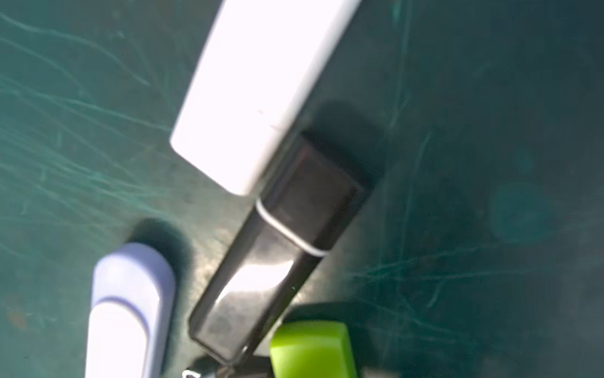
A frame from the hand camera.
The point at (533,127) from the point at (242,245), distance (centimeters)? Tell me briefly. The distance of the point at (533,127) from the point at (242,245) is about 6.2 cm.
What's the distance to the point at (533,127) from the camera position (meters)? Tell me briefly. In camera coordinates, the point at (533,127) has a depth of 0.067 m.
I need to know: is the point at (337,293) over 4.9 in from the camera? no
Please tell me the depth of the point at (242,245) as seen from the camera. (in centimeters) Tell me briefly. The z-distance from the camera to the point at (242,245) is 8.3 cm.
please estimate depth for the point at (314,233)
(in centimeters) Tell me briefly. The range from the camera to the point at (314,233) is 7.6 cm.
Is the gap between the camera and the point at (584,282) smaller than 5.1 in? yes
